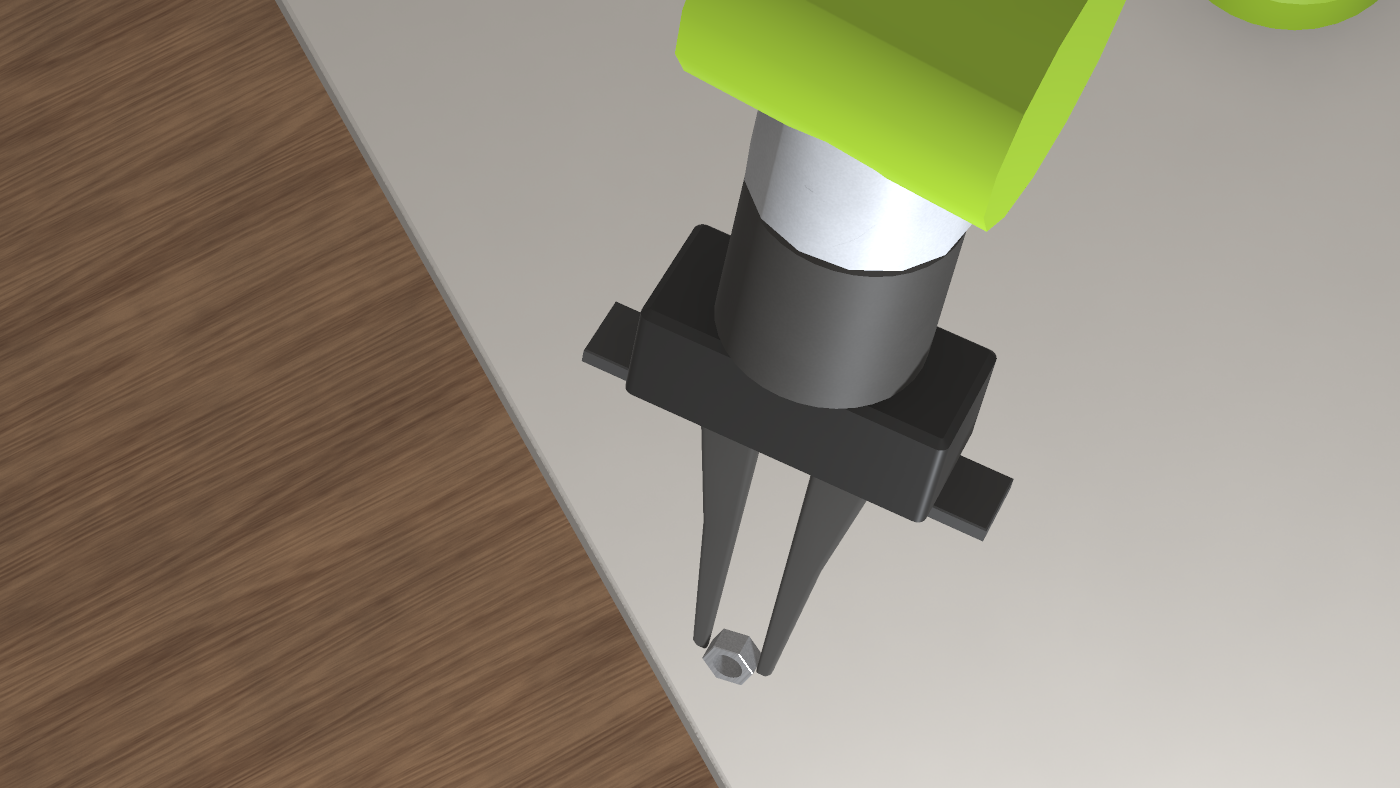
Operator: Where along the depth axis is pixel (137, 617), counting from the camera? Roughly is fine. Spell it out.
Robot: Seven feet
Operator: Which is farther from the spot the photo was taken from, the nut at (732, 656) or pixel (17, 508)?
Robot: Pixel (17, 508)
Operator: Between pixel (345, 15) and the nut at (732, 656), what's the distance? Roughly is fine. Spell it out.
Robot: Two feet
